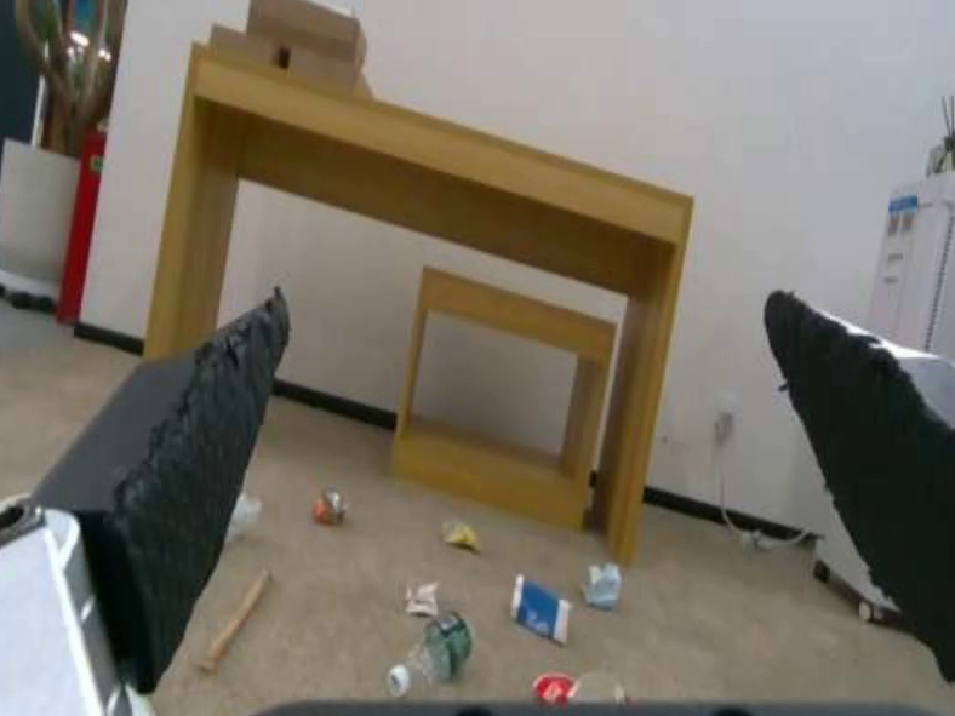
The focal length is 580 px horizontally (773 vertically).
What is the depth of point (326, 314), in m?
2.212
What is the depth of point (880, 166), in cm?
226.4
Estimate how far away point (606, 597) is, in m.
1.323
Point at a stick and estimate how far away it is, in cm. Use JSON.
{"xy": [257, 589], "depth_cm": 100.4}
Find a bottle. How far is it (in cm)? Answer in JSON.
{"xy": [442, 649], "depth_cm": 95.3}
